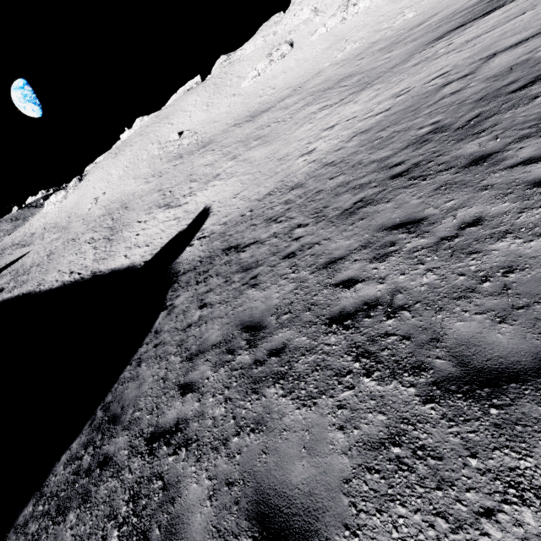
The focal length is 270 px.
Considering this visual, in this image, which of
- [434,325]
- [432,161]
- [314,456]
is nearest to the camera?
[314,456]

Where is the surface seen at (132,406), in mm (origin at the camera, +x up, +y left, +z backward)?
(-3389, 3453, -6758)

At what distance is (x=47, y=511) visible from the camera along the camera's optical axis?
5.14 meters

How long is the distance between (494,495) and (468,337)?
1598 millimetres

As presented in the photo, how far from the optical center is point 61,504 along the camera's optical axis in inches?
201

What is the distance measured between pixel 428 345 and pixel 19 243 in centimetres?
8189

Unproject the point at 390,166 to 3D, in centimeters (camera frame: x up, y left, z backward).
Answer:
(356, -414, -929)

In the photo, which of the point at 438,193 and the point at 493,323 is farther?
the point at 438,193

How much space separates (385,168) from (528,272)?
7021mm

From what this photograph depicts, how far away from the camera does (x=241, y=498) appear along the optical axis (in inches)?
126

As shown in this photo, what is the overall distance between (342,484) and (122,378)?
8.28m

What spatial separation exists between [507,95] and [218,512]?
12130 mm

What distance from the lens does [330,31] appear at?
50094mm

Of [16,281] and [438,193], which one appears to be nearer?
[438,193]

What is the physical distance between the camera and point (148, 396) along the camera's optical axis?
6.66 metres

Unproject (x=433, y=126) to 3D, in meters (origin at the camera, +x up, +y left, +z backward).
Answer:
(5.18, -5.85, -9.73)

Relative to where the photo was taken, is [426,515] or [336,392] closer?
[426,515]

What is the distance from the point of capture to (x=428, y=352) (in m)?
3.37

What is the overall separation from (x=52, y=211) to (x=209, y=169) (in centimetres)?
5757

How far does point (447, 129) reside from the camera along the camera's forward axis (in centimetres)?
879

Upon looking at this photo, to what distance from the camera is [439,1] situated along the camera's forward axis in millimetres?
35562

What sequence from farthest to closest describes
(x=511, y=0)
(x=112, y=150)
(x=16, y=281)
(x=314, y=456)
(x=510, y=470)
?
1. (x=112, y=150)
2. (x=16, y=281)
3. (x=511, y=0)
4. (x=314, y=456)
5. (x=510, y=470)

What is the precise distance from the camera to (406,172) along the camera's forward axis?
8.18m
